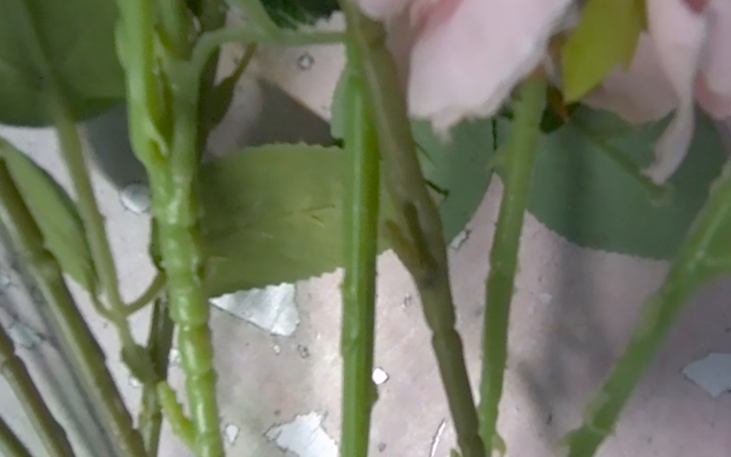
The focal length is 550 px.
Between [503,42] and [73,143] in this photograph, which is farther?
[73,143]

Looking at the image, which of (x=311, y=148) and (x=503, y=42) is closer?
(x=503, y=42)

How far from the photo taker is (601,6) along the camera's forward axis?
0.198 feet

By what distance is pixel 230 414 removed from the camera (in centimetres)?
13.7

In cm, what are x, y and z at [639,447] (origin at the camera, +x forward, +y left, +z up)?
(10.8, -6.0, -4.5)

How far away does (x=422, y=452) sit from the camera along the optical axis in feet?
0.407

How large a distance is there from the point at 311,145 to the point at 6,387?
10.5 cm

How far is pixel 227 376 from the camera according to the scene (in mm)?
135

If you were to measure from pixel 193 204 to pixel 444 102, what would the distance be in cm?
5.3

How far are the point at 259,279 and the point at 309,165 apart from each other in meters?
0.028

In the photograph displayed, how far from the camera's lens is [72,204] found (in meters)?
0.101

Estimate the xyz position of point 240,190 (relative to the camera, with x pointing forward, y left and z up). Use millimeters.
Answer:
(112, 22, 6)

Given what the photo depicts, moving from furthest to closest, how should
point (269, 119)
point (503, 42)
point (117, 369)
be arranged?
1. point (117, 369)
2. point (269, 119)
3. point (503, 42)

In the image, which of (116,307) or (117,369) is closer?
(116,307)

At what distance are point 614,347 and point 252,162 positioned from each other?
8.0 centimetres

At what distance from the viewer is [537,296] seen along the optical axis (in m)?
0.108

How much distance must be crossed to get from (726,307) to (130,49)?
4.32 inches

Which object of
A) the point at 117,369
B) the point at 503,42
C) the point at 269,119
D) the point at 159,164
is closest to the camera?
the point at 503,42

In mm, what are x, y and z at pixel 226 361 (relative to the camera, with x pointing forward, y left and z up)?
(134, 31, -30)

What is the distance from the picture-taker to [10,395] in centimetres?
15.5

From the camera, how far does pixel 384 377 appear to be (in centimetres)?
12.3

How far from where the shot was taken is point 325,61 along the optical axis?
0.365 ft
